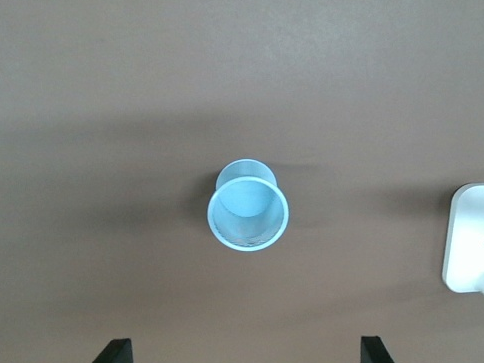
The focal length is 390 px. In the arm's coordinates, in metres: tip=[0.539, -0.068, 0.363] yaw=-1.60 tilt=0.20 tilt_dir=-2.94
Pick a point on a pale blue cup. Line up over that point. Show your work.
Pale blue cup: pixel (247, 217)
Going straight down, the gripper lands at: (247, 176)
Offset right in the picture ≈ -0.003 m
Offset up in the picture ≈ -0.074 m
Picture right, in the arm's axes = (cos(yaw), sin(yaw)) = (cos(-1.60), sin(-1.60)) = (-0.029, -1.000)
Picture up, in the arm's axes = (-sin(yaw), cos(yaw)) = (1.000, -0.029)
Move = offset right × picture right + offset up × picture up = -0.003 × (-0.029, -1.000) + (-0.074) × (1.000, -0.029) = (-0.074, 0.005) m
New position = tip + move = (0.539, -0.068) + (-0.074, 0.005) = (0.465, -0.063) m
Distance to move = √((-0.074)² + 0.005²) = 0.074 m
Lined up before the move (within 0.02 m)? 0.074 ≥ 0.02, so no
